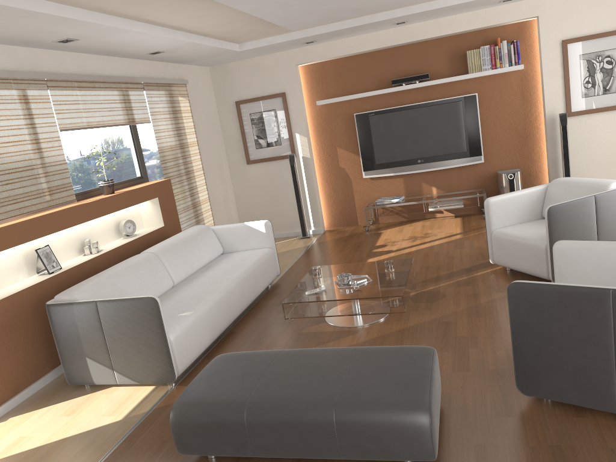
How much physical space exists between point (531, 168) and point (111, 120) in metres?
5.07

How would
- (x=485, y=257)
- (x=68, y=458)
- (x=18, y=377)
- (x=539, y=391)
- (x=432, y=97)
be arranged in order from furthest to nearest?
(x=432, y=97) → (x=485, y=257) → (x=18, y=377) → (x=68, y=458) → (x=539, y=391)

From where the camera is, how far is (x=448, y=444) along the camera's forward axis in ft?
8.25

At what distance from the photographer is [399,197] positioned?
717cm

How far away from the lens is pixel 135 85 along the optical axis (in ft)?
18.5

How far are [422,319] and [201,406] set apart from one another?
77.7 inches

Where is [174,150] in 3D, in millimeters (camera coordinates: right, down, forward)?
(-1563, -942, 6259)

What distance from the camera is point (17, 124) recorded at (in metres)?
4.07

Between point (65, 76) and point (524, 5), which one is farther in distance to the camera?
point (524, 5)

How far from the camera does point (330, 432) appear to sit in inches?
94.0

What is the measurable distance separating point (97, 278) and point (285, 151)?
394 cm

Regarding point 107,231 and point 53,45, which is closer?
point 53,45

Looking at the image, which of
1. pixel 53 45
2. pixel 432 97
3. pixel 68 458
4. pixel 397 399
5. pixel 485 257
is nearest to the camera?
pixel 397 399

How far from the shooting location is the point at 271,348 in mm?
3940

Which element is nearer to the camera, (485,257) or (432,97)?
(485,257)

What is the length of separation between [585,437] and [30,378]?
3.57 meters

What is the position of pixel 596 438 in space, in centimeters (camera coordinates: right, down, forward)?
(129, 93, 238)

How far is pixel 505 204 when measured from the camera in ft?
15.5

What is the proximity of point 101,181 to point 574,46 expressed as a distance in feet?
17.8

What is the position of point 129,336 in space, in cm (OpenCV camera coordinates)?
(-117, 69, 351)

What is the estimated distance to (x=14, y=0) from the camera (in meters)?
3.16

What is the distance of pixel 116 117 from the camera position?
526 cm

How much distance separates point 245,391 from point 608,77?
5.78 m
